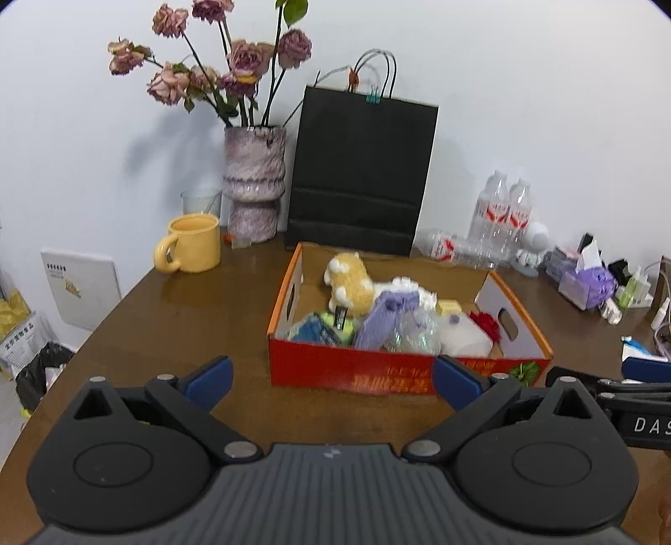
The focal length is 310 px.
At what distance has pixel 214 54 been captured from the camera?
1.727ft

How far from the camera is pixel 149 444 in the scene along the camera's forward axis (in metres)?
0.05

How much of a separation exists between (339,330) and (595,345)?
510 mm

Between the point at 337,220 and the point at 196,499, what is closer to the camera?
the point at 196,499

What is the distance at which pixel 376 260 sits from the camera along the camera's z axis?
48.6 centimetres

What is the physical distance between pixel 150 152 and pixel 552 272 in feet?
3.57

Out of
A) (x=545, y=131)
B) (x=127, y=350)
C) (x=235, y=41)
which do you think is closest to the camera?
(x=127, y=350)

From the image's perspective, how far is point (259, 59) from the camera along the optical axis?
38.2 cm

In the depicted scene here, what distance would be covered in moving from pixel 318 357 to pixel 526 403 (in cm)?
23.2

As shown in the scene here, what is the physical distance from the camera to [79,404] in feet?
0.20

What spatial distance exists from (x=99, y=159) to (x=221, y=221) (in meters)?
0.44

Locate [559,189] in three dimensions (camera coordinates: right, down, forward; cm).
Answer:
(59.2, -24.3, 64.4)

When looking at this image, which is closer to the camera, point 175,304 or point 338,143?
point 175,304

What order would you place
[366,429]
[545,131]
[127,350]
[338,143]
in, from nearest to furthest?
[366,429]
[127,350]
[338,143]
[545,131]

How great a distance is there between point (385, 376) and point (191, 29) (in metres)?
0.80

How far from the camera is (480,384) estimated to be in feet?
0.32

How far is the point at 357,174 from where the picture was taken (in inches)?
22.09

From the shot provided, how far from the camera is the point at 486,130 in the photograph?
59.6 cm

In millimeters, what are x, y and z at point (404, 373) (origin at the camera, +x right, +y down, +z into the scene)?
(71, 93, 304)

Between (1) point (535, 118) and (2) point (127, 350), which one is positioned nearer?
(2) point (127, 350)

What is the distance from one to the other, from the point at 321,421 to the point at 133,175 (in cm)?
76.0

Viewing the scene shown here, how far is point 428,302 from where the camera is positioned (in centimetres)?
45.5

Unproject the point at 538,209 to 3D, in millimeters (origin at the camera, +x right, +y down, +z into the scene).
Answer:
(532, -188, 676)
